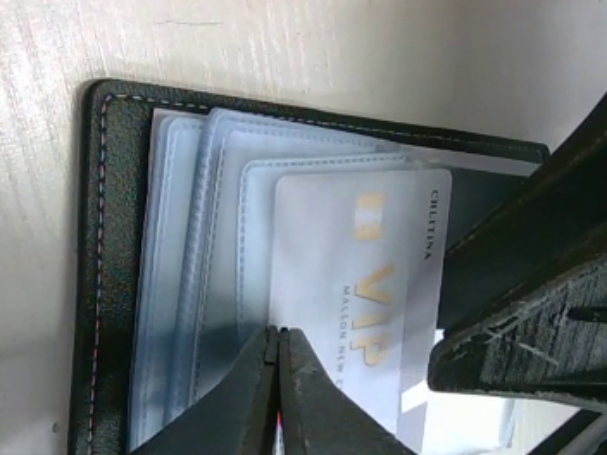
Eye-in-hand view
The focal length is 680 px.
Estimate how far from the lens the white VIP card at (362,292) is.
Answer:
Maybe 0.164 metres.
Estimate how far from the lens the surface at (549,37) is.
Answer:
Maybe 0.220 metres.
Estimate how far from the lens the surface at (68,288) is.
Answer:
Maybe 0.128 metres.
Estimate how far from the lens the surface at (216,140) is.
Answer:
Maybe 0.133 metres.
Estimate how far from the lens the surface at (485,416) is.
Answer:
Maybe 0.224 metres.
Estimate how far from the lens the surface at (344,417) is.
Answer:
Maybe 0.092 metres.
